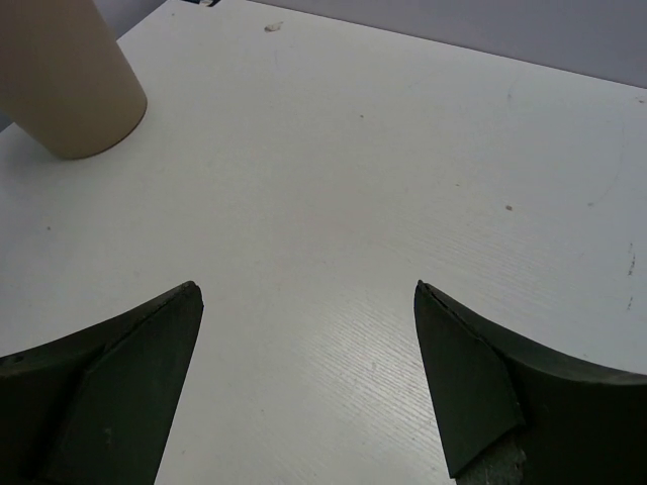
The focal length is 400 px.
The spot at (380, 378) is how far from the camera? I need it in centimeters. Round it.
around 33cm
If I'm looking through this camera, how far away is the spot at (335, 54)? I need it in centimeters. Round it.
around 56cm
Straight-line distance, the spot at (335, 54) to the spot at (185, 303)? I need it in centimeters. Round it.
around 53cm
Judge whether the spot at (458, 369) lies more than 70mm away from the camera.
yes
